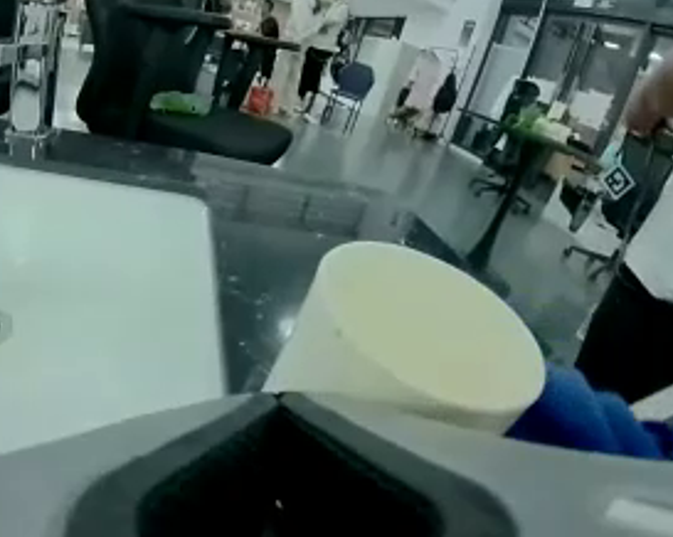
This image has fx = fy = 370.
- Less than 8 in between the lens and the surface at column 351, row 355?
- Yes.
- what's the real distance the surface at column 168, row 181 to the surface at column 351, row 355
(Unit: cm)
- Roughly 32.9 cm.
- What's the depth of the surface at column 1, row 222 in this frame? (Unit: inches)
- Roughly 8.2 in.
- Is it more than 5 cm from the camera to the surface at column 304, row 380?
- Yes.
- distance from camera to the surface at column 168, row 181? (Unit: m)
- Roughly 0.352 m.
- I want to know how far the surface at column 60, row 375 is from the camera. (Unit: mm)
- Roughly 148 mm.
